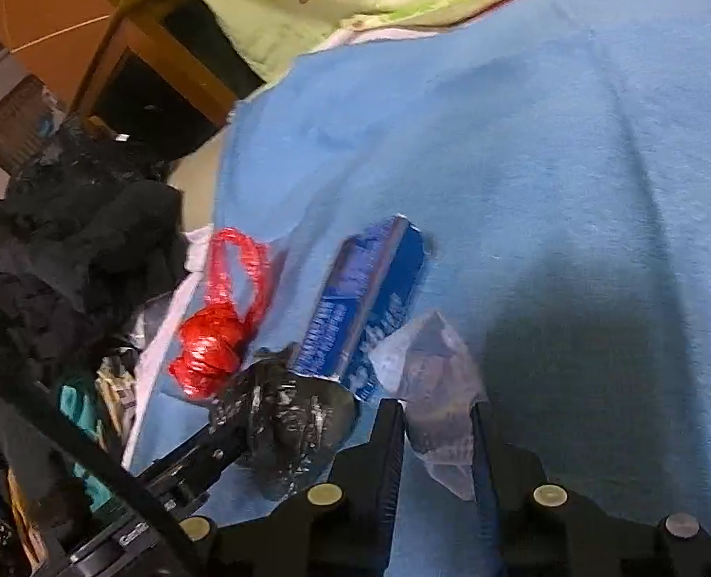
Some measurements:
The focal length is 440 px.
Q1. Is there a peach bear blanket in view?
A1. No.

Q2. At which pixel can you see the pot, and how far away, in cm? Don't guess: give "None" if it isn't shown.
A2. None

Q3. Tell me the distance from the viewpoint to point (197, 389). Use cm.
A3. 32.9

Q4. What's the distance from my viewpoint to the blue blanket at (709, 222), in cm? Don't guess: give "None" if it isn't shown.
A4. 12.9

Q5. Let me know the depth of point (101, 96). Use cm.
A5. 87.4

